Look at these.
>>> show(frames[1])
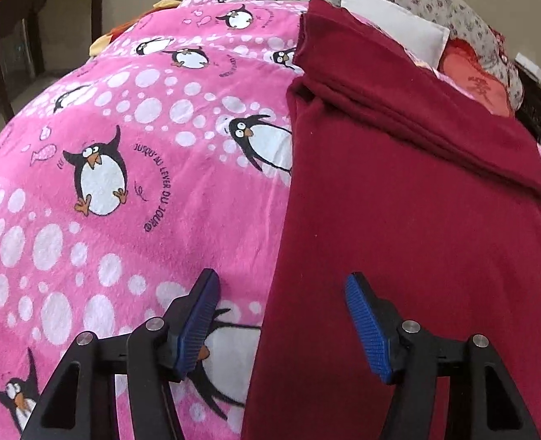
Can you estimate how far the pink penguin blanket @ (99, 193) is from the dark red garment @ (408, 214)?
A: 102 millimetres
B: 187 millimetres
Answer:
B
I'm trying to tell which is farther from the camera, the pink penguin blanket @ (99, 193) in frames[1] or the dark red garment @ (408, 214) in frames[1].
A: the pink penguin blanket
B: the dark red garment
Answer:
B
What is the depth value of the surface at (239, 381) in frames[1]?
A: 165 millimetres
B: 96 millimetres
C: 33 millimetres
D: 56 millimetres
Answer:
B
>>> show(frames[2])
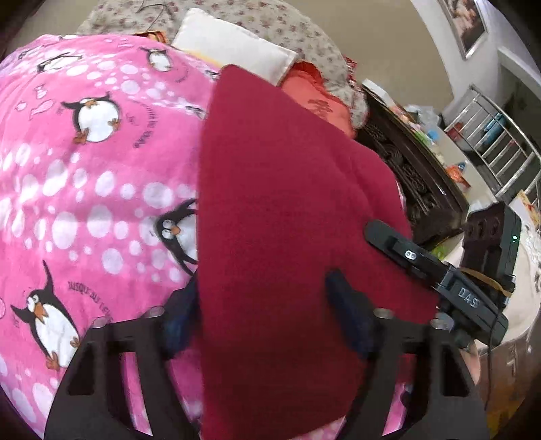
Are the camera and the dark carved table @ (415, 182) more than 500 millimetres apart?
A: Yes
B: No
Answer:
A
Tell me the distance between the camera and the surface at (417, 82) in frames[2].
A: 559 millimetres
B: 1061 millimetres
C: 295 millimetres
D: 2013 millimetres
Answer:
B
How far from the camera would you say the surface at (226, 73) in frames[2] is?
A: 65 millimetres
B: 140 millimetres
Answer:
B
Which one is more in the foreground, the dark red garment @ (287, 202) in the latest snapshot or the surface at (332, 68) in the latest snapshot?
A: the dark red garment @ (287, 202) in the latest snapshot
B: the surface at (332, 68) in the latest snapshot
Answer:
A
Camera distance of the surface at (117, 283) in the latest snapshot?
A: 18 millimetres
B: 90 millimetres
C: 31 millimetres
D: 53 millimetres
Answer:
B
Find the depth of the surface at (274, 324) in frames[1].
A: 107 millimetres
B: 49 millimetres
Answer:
A
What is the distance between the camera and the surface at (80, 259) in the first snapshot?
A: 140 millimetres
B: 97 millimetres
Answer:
B
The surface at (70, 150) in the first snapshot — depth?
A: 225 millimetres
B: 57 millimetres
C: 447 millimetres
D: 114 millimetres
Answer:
D
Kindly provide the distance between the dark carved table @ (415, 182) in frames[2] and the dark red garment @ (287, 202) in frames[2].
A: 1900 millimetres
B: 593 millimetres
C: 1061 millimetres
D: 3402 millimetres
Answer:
C
